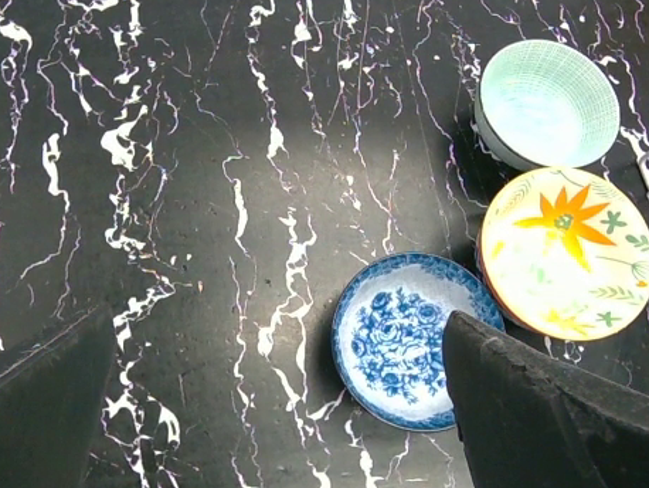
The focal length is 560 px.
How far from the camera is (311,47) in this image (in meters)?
0.484

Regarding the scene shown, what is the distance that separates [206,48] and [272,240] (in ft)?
0.589

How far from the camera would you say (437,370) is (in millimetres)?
405

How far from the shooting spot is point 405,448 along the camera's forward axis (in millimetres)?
399

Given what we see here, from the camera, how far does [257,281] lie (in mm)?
417

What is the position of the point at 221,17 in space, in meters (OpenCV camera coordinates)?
(-0.090, -0.198, 0.479)

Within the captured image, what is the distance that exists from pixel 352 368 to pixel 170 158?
8.44 inches

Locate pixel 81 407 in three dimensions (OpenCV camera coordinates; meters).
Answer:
(-0.055, 0.037, 0.121)

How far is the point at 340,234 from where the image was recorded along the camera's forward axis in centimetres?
43.8

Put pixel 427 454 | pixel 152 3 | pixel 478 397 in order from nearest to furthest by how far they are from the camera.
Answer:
pixel 478 397, pixel 427 454, pixel 152 3

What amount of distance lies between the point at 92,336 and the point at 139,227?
29.7 cm

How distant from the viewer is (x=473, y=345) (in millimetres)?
128

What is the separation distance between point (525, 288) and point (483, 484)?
1.051 ft

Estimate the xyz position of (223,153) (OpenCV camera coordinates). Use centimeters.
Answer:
(-8.2, -7.2, 44.3)

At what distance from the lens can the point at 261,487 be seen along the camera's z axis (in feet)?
1.233

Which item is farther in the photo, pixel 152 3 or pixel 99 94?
pixel 152 3

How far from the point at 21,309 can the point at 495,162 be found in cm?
39.1

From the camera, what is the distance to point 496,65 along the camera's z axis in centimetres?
44.2

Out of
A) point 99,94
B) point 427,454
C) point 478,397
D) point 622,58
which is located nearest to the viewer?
point 478,397

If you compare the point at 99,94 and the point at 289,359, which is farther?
the point at 99,94

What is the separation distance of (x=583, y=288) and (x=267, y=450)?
258mm

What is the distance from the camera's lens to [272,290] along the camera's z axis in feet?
1.368
